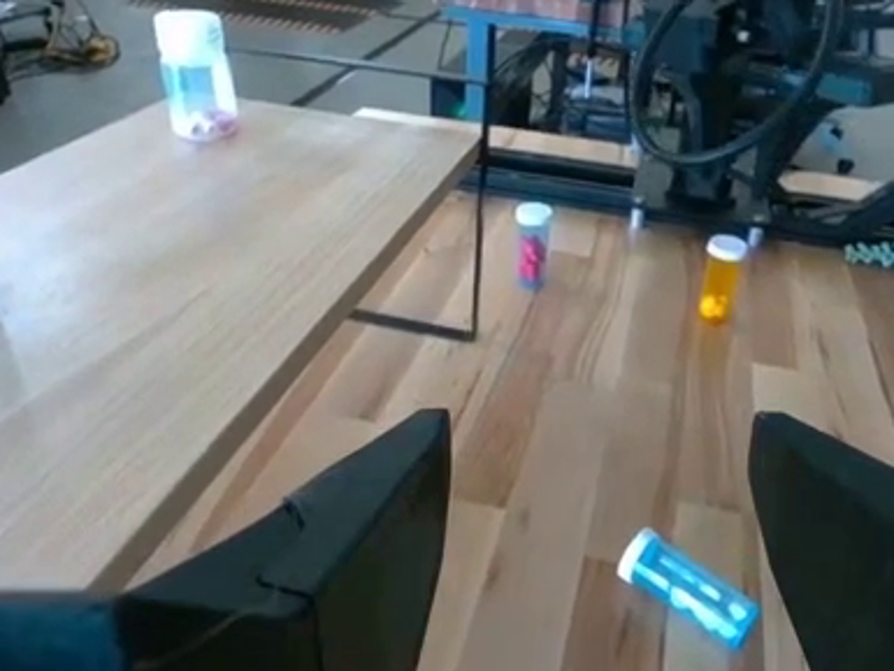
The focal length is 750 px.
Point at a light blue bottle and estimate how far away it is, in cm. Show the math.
Position in the image: (658, 567)
Edges: (628, 549), (750, 626)
Size in pixels = √((750 - 628)² + (626 - 549)²) = 144 px
True size ≈ 6.3 cm
Depth = focal length × true size / size in pixels = 750 × 6.3 / 144 = 32.8 cm
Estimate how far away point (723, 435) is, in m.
0.462
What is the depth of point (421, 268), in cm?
60.3
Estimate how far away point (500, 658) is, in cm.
32.6
